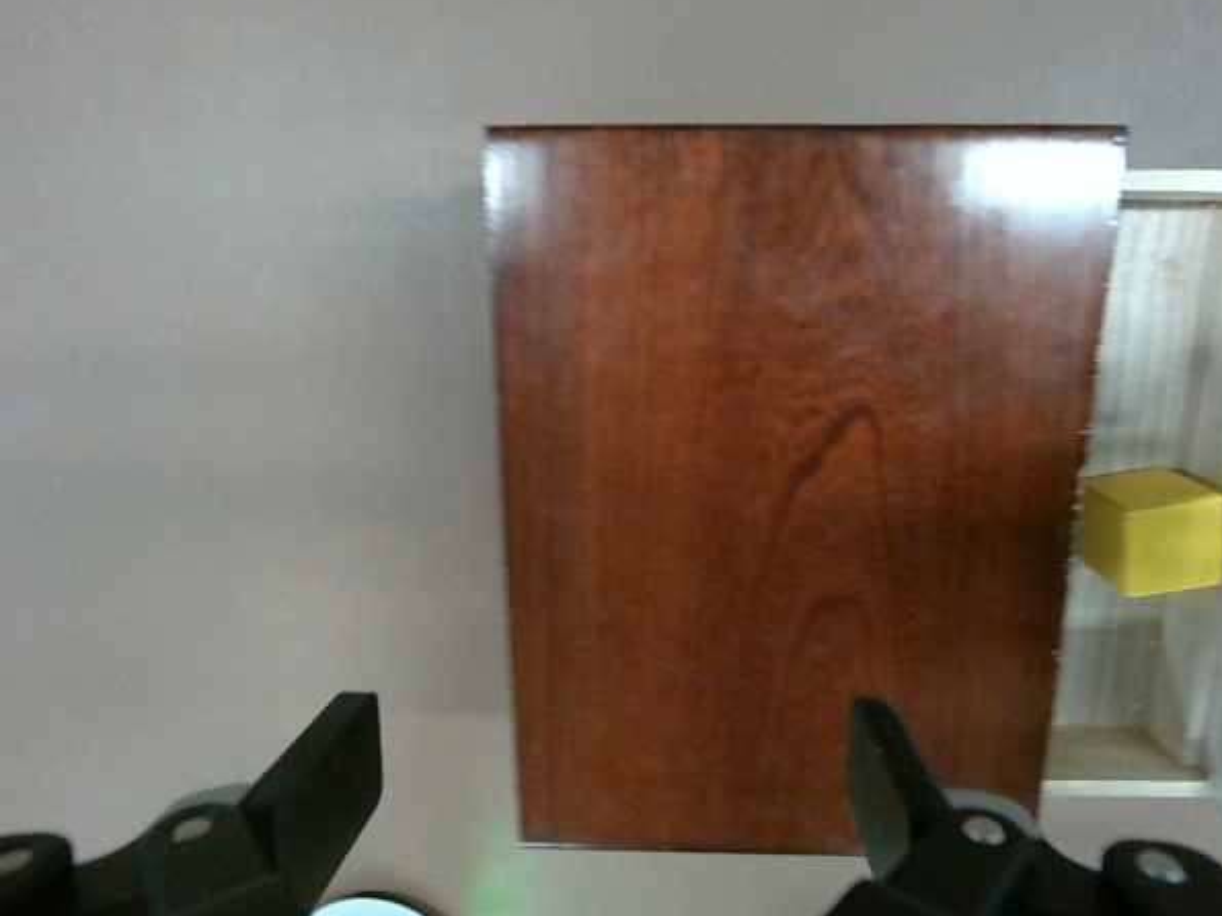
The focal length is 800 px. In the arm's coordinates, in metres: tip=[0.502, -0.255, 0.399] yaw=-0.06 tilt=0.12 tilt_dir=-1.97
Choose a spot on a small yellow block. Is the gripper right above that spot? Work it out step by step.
Small yellow block: pixel (1153, 530)
Where the gripper would land: (657, 489)
Offset right in the image ≈ 0.242 m
Offset up in the image ≈ -0.036 m
Image right, in the arm's axes = (cos(yaw), sin(yaw)) = (cos(-0.06), sin(-0.06)) = (0.998, -0.060)
Image up, in the arm's axes = (-sin(yaw), cos(yaw)) = (0.060, 0.998)
Move = offset right × image right + offset up × image up = 0.242 × (0.998, -0.060) + (-0.036) × (0.060, 0.998) = (0.239, -0.050) m
Target = tip + move = (0.502, -0.255) + (0.239, -0.050) = (0.741, -0.305) m
Length of the move = √(0.239² + (-0.050)²) = 0.244 m
Lined up (within 0.02 m)? 0.244 ≥ 0.02, so no
